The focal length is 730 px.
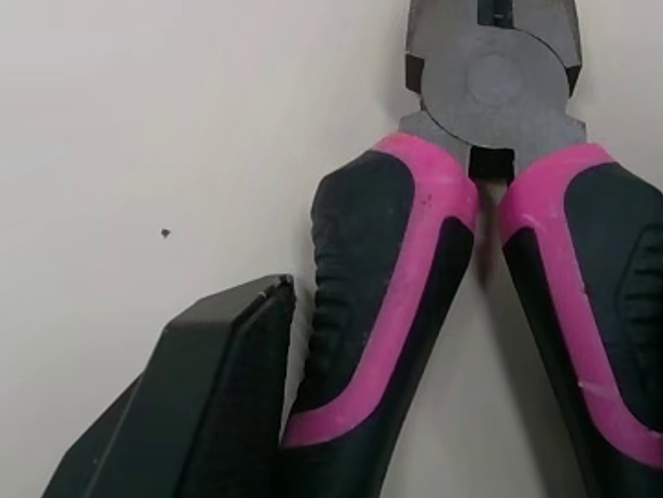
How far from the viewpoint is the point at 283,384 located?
0.092 metres

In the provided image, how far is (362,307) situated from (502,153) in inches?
1.30

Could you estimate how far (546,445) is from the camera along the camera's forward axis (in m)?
0.090

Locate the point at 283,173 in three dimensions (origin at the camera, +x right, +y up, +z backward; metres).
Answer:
(-0.007, 0.011, -0.112)

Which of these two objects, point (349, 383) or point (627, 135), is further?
point (627, 135)

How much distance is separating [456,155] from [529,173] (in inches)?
0.50

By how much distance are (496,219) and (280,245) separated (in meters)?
0.032

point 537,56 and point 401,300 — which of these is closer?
point 401,300

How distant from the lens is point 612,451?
2.86 inches

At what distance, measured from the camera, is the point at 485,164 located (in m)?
0.103

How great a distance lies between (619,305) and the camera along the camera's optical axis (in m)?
0.079

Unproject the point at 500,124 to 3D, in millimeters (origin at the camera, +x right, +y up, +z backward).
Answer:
(24, 18, -102)

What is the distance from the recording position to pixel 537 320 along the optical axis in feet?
0.276

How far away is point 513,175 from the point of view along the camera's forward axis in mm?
100

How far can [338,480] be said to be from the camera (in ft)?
0.251

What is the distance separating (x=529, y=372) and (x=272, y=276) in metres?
0.037

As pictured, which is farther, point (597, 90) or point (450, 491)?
point (597, 90)
